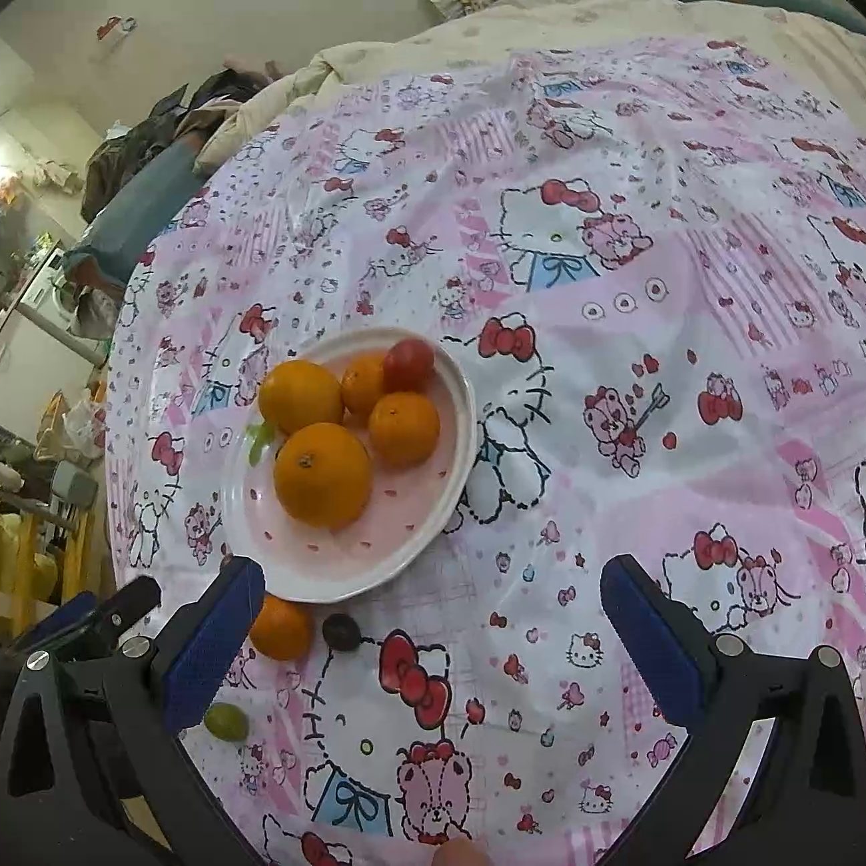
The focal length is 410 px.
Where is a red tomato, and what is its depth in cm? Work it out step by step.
Location: (409, 362)
Edges: (408, 338), (408, 390)
Span in pixels = 390 - 338 = 52 px
True span ≈ 3.3 cm
Depth = focal length * true span / span in pixels = 410 * 3.3 / 52 = 26.0 cm
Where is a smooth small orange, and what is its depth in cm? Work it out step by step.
Location: (406, 425)
Edges: (397, 392), (412, 465)
Span in pixels = sqrt((412 - 397)^2 + (465 - 392)^2) = 75 px
True span ≈ 4.5 cm
Depth = focal length * true span / span in pixels = 410 * 4.5 / 75 = 24.6 cm
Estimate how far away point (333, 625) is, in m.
0.219
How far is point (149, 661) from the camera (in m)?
0.058
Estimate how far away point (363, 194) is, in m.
0.409
